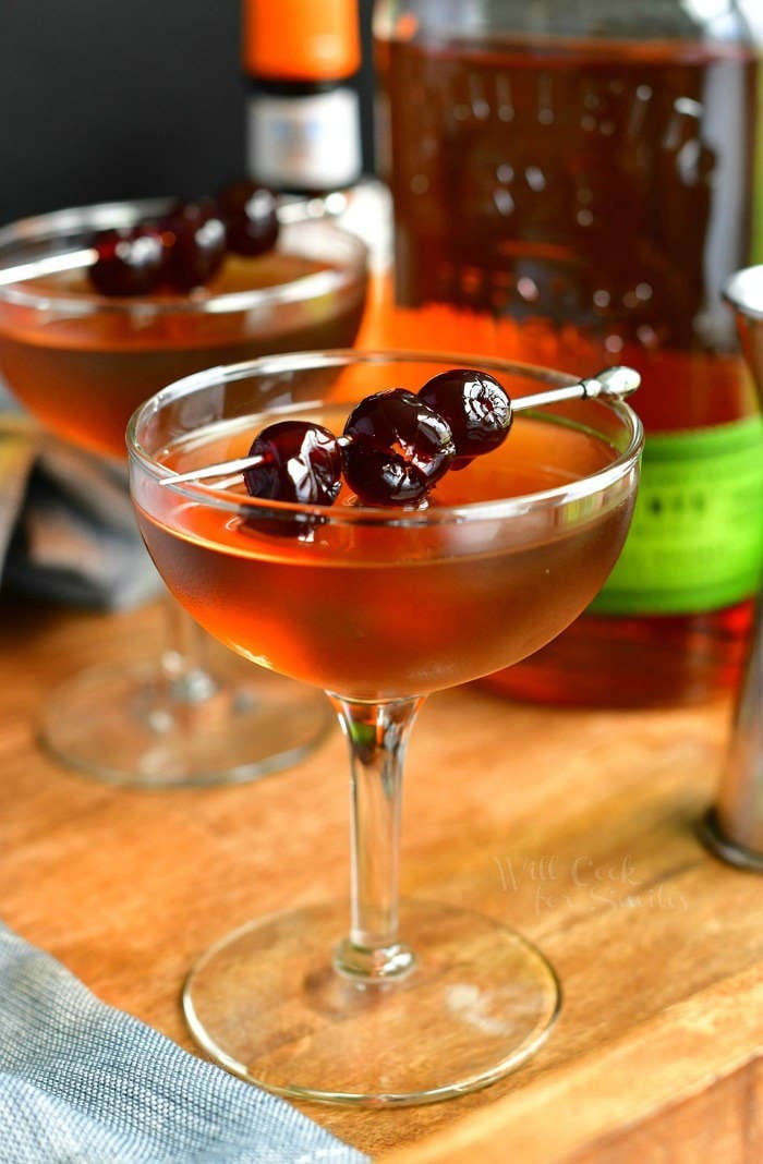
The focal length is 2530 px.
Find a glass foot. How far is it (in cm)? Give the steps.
Position in the image: (372, 1021)
Opposite edges: (186, 1010), (557, 1007)
Size in pixels = sqrt((557 - 186)**2 + (1010 - 1007)**2) = 371 px
Physical size ~ 7.0 cm
Distance from the camera = focal length * physical size / size in pixels = 2530 * 7.0 / 371 = 47.7 cm
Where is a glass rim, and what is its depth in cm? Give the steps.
Position in the image: (382, 512)
Opposite edges: (125, 432), (640, 452)
Size in pixels = sqrt((640 - 125)**2 + (452 - 432)**2) = 515 px
Physical size ~ 8.8 cm
Distance from the camera = focal length * physical size / size in pixels = 2530 * 8.8 / 515 = 43.2 cm
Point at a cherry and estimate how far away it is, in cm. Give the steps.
Position in the image: (395, 448)
Opposite edges: (375, 504), (413, 395)
Size in pixels = sqrt((413 - 375)**2 + (504 - 395)**2) = 115 px
Physical size ~ 2.0 cm
Distance from the camera = focal length * physical size / size in pixels = 2530 * 2.0 / 115 = 44.0 cm
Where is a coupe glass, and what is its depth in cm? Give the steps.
Position in the image: (378, 677)
Opposite edges: (373, 1101), (385, 356)
Size in pixels = sqrt((385 - 373)**2 + (1101 - 356)**2) = 745 px
Physical size ~ 13.5 cm
Distance from the camera = focal length * physical size / size in pixels = 2530 * 13.5 / 745 = 45.8 cm
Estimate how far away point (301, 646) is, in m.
0.428
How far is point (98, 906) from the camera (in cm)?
51.3
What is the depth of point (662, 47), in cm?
57.6
